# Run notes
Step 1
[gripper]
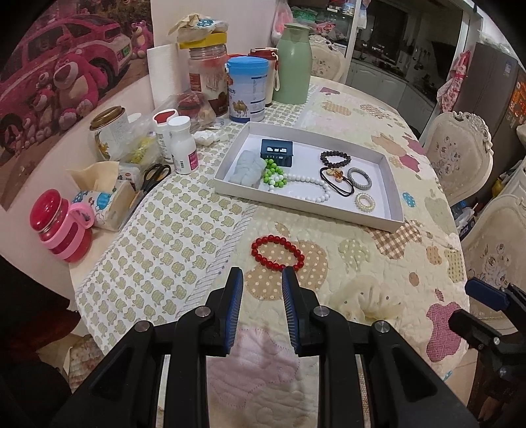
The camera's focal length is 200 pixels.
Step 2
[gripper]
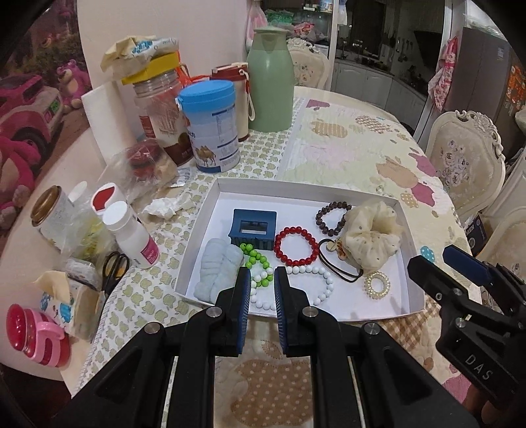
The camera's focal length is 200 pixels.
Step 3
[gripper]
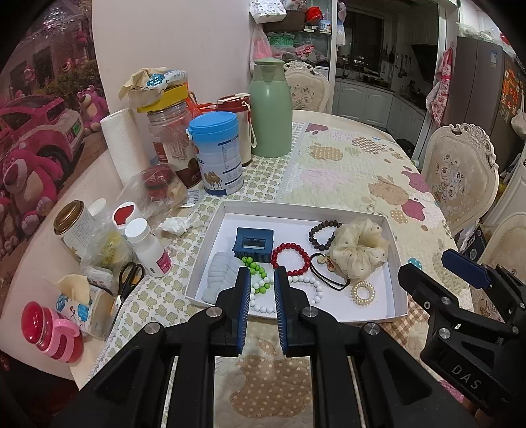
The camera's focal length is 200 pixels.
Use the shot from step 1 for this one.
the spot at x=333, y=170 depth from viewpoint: 15.1 inches
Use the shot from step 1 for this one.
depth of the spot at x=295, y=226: 12.4 inches
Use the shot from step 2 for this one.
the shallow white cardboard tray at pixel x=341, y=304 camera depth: 9.4 inches
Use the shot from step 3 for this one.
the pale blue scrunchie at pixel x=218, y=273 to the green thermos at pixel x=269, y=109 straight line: 16.6 inches
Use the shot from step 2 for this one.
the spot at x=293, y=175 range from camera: 15.5 inches
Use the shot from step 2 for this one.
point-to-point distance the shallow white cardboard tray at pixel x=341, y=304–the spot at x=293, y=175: 10.1 inches
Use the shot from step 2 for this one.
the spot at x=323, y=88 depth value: 49.3 inches
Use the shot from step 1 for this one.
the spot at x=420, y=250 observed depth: 11.7 inches
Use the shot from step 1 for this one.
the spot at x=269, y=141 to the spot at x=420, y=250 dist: 14.6 inches
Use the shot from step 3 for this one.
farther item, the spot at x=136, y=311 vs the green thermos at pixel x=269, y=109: The green thermos at pixel x=269, y=109
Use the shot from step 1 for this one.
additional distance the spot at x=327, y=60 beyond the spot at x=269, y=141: 29.6 inches
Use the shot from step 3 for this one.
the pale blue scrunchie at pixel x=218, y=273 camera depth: 11.0 inches
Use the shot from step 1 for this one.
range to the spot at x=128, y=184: 12.2 inches
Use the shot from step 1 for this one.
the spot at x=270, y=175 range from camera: 14.5 inches
